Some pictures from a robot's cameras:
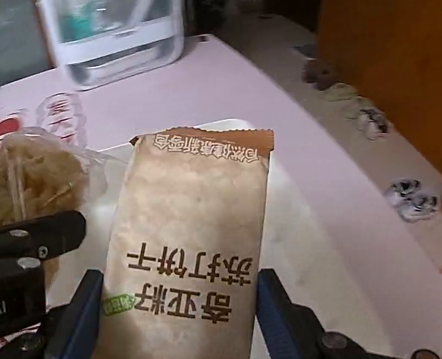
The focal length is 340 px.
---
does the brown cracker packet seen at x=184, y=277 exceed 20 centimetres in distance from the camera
no
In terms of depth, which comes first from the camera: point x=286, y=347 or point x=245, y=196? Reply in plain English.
Point x=286, y=347 is closer.
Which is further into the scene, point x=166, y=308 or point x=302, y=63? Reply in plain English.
Point x=302, y=63 is deeper.
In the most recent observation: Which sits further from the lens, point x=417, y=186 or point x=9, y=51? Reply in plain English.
Point x=417, y=186 sits farther back.
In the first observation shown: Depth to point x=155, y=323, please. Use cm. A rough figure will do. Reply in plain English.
Roughly 10 centimetres.
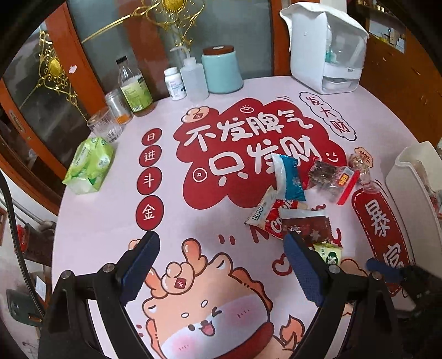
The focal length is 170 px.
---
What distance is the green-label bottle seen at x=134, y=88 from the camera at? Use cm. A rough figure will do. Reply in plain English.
It's about 36 centimetres away.
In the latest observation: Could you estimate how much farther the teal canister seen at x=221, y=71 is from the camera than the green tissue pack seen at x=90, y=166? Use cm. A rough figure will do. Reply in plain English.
Depth difference is 7 centimetres.
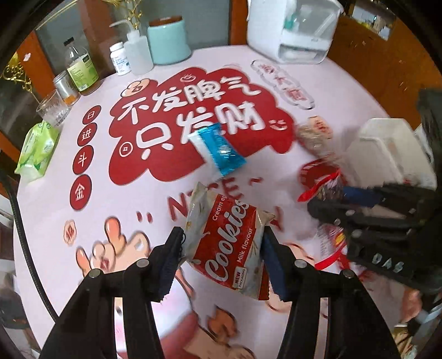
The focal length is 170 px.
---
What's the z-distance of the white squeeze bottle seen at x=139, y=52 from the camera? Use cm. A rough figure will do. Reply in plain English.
It's 30 centimetres away.
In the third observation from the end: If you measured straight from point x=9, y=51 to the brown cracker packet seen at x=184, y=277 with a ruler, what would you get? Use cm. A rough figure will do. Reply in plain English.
Estimated: 80 centimetres.
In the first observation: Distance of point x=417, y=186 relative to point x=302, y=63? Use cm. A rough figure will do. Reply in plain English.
Approximately 128 centimetres.
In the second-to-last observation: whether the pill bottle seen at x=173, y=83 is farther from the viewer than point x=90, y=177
yes
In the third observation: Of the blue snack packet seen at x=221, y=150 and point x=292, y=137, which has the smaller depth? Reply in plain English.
The blue snack packet seen at x=221, y=150.
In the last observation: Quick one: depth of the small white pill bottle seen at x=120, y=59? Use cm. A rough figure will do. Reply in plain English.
I'd say 31 centimetres.
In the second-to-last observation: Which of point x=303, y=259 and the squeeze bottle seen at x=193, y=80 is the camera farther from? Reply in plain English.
The farther one is the squeeze bottle seen at x=193, y=80.
